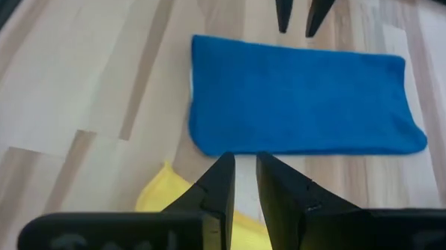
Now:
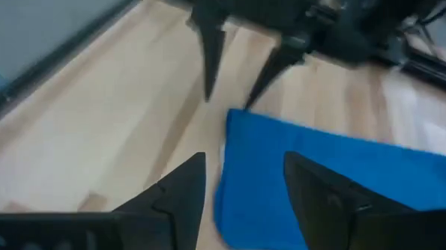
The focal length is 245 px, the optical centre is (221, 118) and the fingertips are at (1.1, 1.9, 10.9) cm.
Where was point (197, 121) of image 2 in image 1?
[164, 52]
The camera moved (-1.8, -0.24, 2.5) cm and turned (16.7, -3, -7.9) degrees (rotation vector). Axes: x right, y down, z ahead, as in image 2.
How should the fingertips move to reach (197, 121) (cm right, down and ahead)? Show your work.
Same point in image 1: (164, 52)
Lens distortion: small, but the shift is too small to rely on once the turn is undone
Depth ≈ 24.4 cm
Right of the camera = (x − centre x) × depth / focal length = (197 − 221) × 24.4 / 245 = -2.4 cm
Down from the camera = (y − centre y) × depth / focal length = (121 − 118) × 24.4 / 245 = 0.3 cm
Offset = (right, down, depth) − fingertips = (-2.4, 0.3, 24.4) − (1.1, 1.9, 10.9) = (-3.5, -1.6, 13.5) cm
Between the fingers? no
